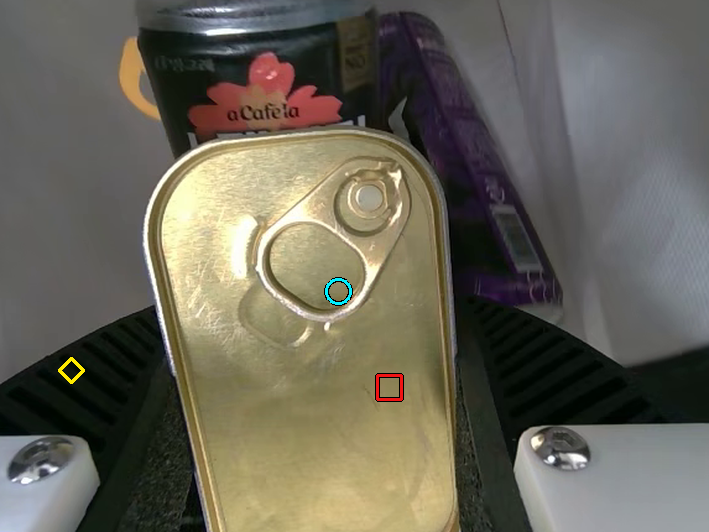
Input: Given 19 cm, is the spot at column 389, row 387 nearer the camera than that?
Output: yes
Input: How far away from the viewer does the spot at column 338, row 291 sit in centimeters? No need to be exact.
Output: 9 cm
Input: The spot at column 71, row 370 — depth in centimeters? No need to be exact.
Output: 9 cm
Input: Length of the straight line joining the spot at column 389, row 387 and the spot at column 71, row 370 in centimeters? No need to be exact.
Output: 6 cm
